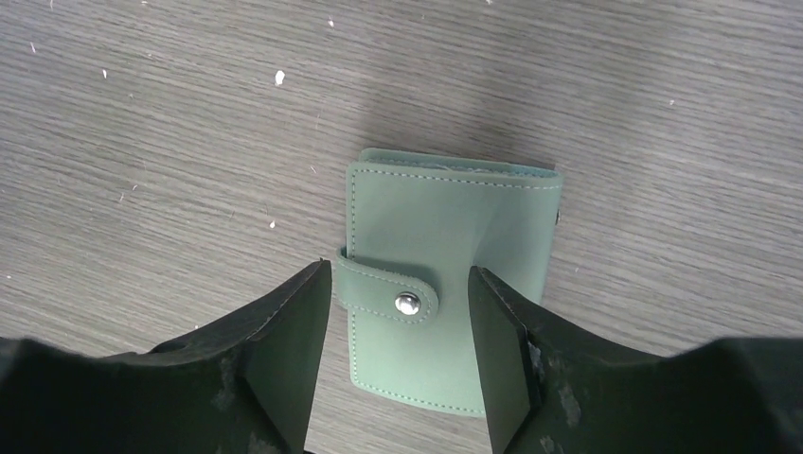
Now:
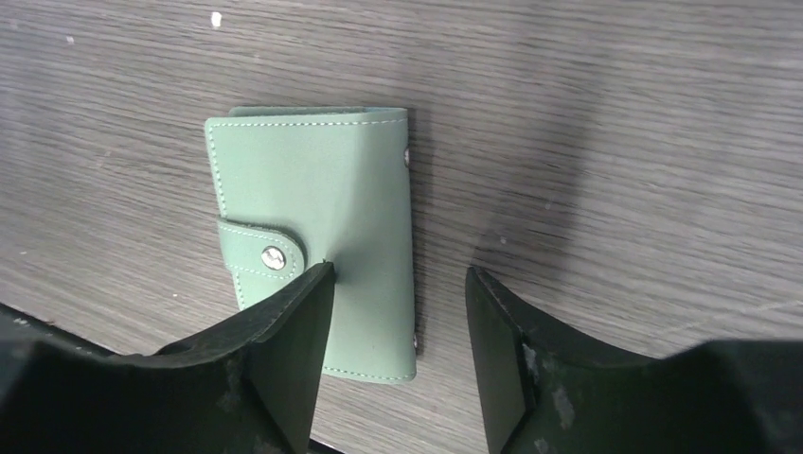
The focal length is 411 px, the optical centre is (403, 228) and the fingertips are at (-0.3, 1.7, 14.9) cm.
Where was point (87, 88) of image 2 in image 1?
[118, 122]
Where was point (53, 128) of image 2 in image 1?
[68, 156]
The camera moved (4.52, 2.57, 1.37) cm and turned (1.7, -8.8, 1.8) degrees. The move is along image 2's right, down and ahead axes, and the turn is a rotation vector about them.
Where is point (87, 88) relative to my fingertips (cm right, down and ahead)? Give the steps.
Same point in image 1: (118, 122)
Lens distortion: small
With the camera's turn undone = (118, 122) rotated by (-1.7, 8.8, -1.8) degrees = (202, 151)
Shift in x = 202 - 87 = 115 px
Pixels from centre = 202 - 403 = -201 px
Depth = (focal length * move right - pixels from centre * move ahead) / shift = (411 * 4.52 - (-201) * 1.37) / 115 = (1857.72 - (-275.37)) / 115 = 2133.09 / 115 = 18.5 cm
Right of the camera ≈ -14.4 cm
Down from the camera ≈ -6.4 cm
Offset = (right, down, depth) - fingertips = (-14.4, -6.4, 18.5) - (-0.3, 1.7, 14.9) = (-14.1, -8.1, 3.6) cm
Between the fingers? no
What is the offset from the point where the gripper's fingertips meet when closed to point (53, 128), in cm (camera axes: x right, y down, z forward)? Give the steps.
Same point in image 1: (68, 156)
Lens distortion: small
With the camera's turn undone = (68, 156) rotated by (-1.7, 8.8, -1.8) degrees = (161, 184)
Shift in x = 161 - 53 = 108 px
Pixels from centre = 161 - 403 = -242 px
Depth = (focal length * move right - pixels from centre * move ahead) / shift = (411 * 4.52 - (-242) * 1.37) / 108 = (1857.72 - (-331.54)) / 108 = 2189.26 / 108 = 20.3 cm
Right of the camera ≈ -17.6 cm
Down from the camera ≈ -5.0 cm
Offset = (right, down, depth) - fingertips = (-17.6, -5.0, 20.3) - (-0.3, 1.7, 14.9) = (-17.3, -6.7, 5.4) cm
Between the fingers? no
